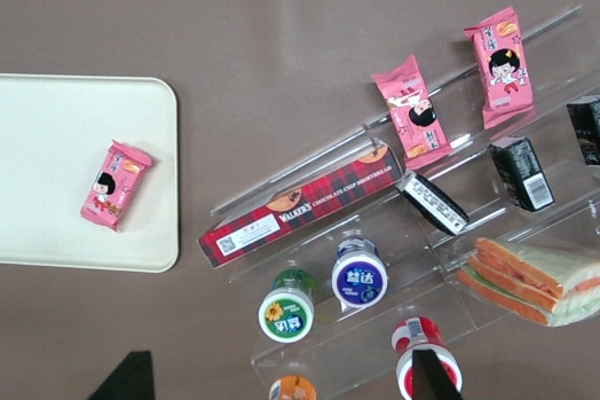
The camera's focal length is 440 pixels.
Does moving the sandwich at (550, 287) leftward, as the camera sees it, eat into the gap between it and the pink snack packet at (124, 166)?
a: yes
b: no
a
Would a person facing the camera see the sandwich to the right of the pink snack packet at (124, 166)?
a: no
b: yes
a
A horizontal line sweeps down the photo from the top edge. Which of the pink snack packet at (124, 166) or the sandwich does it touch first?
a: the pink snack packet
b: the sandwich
a
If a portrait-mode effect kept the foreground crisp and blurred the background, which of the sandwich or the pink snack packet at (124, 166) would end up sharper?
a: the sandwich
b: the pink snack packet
a
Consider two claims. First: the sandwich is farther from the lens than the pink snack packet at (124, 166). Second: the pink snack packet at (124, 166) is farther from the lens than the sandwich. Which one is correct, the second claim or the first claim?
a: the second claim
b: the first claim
a
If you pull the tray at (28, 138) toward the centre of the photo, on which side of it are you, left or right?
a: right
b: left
a
